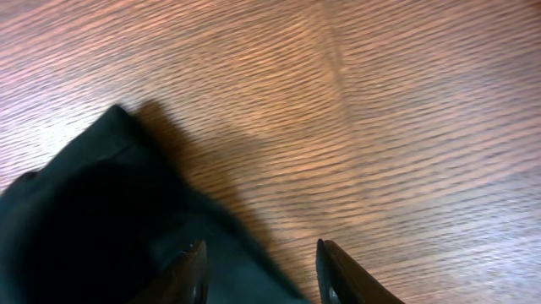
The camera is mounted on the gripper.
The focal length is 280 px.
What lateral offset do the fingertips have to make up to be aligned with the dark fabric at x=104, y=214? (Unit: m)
left 0.085 m

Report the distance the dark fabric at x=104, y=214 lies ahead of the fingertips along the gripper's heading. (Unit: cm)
4.2 cm

